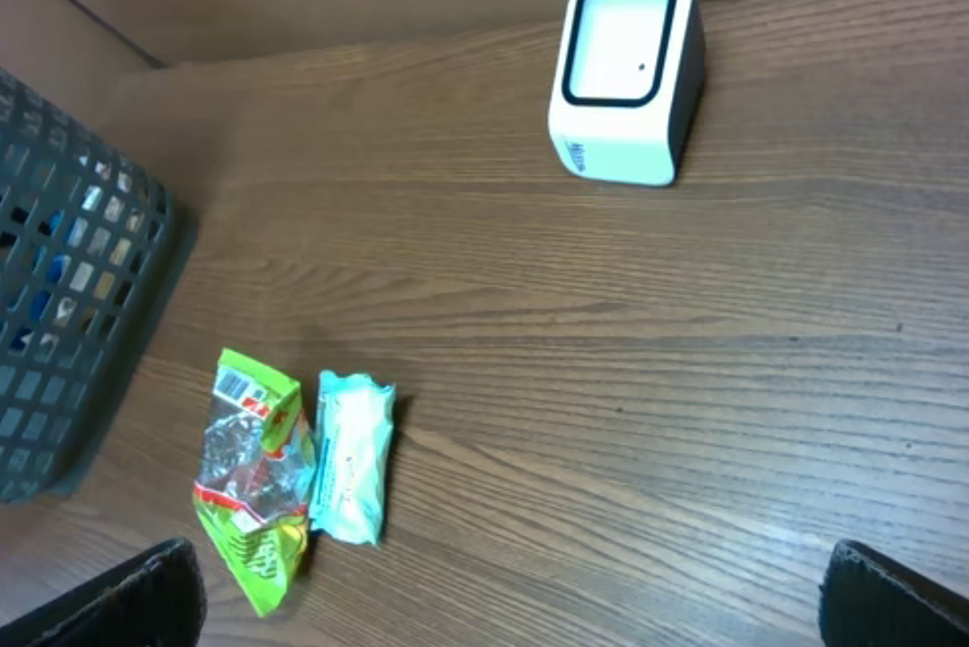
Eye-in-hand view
The green packet @ (252, 483) is on the left or the right of the end effector? Answer: left
Compute the distance along the gripper's forward axis from the finger tips to the green packet @ (252, 483). [cm] Answer: 31
